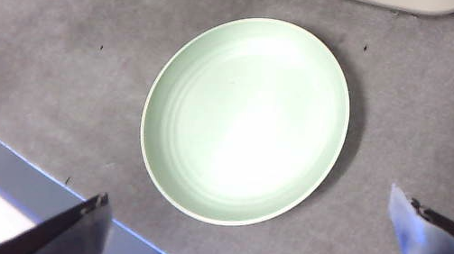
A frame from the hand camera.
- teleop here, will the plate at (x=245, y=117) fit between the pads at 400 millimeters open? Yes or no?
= yes
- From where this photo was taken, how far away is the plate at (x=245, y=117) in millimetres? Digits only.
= 383
